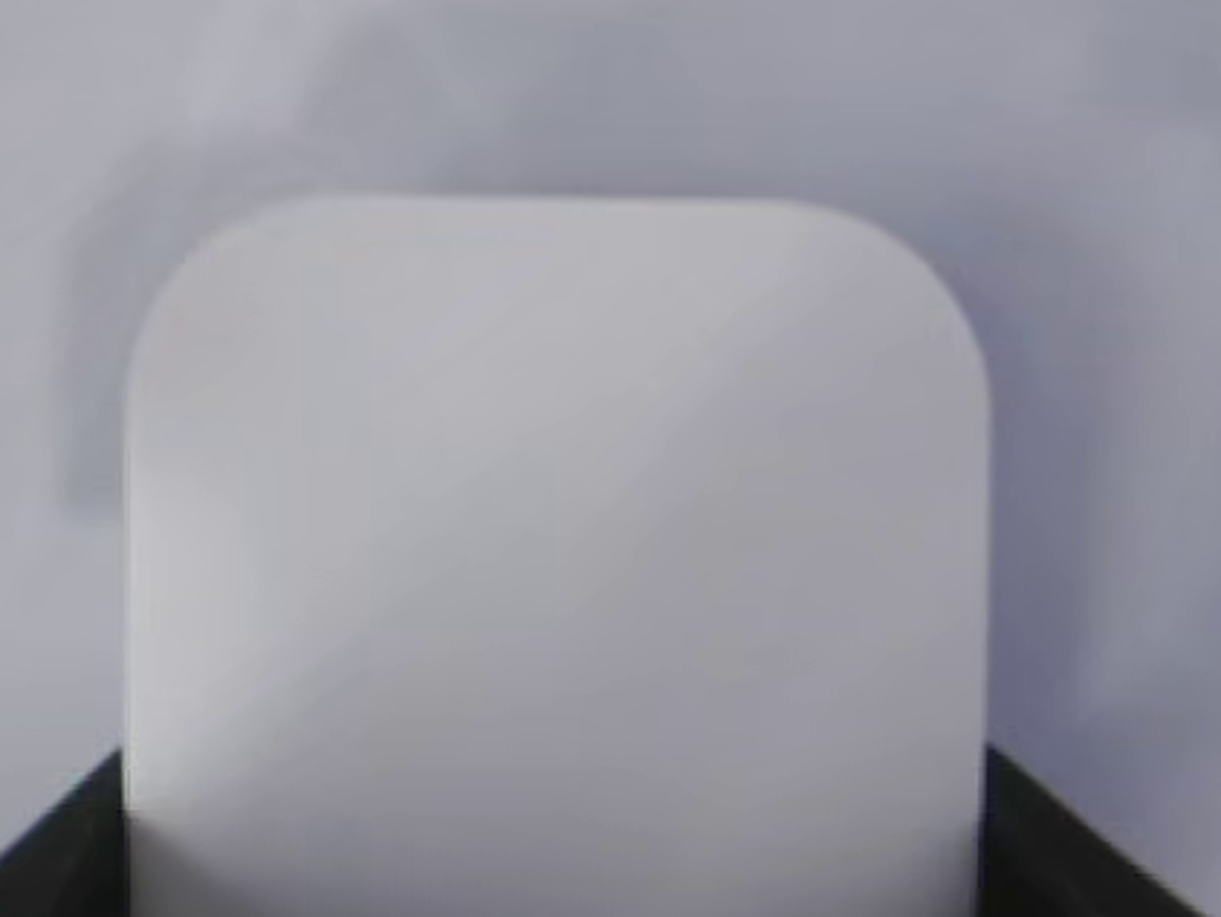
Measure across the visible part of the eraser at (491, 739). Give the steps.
Physical size ≈ 6.1 cm
Opposite edges: (125, 739), (982, 739)
Apparent size = 982 - 125 = 857 px
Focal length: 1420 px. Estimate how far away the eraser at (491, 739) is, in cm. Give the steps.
Distance = focal length · physical size / apparent size = 1420 · 6.1 / 857 = 10.1 cm
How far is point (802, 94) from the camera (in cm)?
12.5
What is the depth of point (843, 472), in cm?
10.0
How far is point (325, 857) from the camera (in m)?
0.101
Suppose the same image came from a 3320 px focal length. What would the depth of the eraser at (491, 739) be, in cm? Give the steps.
Distance = focal length · physical size / apparent size = 3320 · 6.1 / 857 = 23.6 cm
